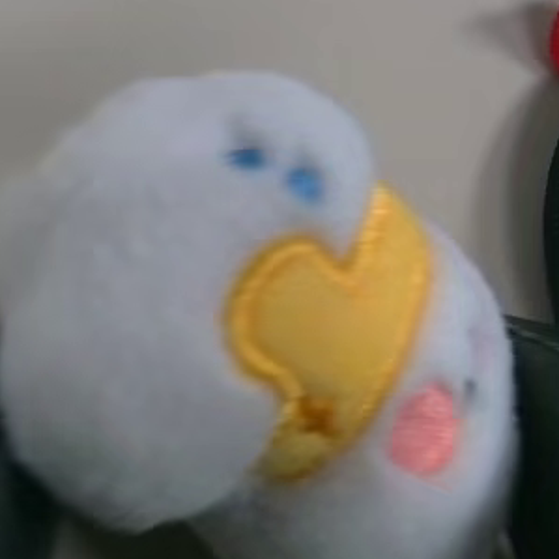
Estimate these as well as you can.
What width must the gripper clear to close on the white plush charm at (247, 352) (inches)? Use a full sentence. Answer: The span of the white plush charm at (247, 352) from edge to edge is 2.5 in.
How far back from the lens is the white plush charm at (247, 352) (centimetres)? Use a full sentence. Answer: In camera coordinates, the white plush charm at (247, 352) has a depth of 6.7 cm.
